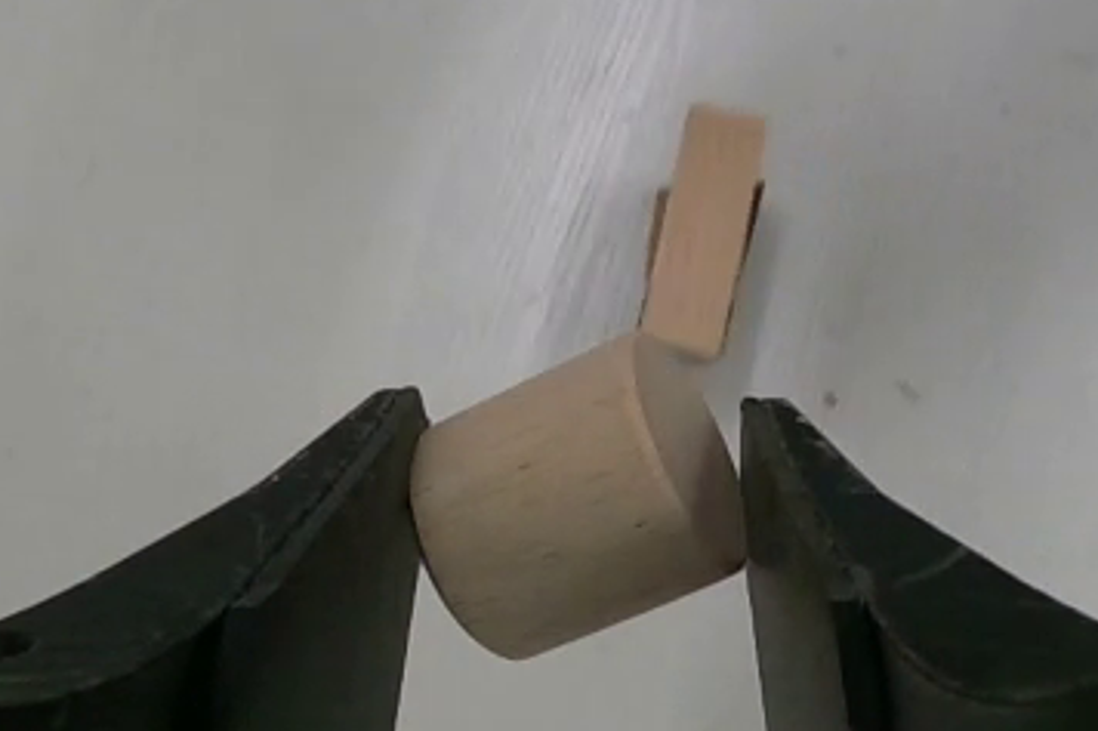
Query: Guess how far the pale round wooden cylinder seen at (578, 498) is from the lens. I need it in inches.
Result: about 5.1 in
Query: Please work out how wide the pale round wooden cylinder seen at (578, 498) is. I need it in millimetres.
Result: about 37 mm
